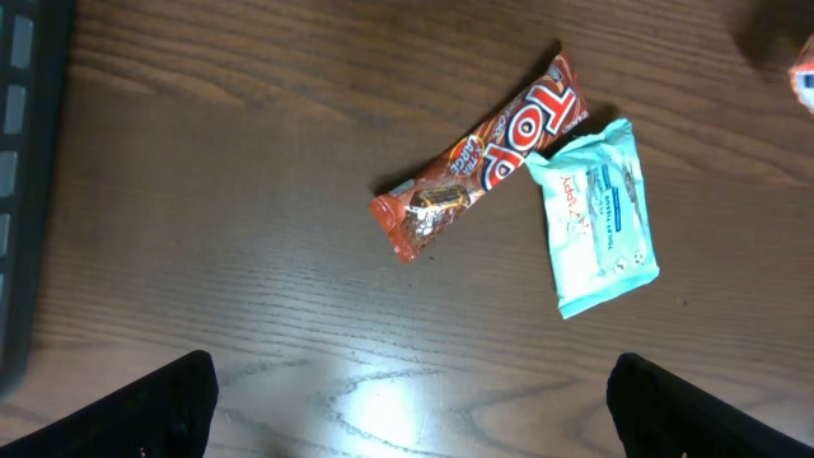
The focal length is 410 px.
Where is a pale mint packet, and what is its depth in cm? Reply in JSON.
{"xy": [589, 178], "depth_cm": 27.9}
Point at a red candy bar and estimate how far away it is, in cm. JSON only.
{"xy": [413, 211], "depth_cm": 28.3}
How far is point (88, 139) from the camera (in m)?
0.278
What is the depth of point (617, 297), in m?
0.333
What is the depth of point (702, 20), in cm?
30.8
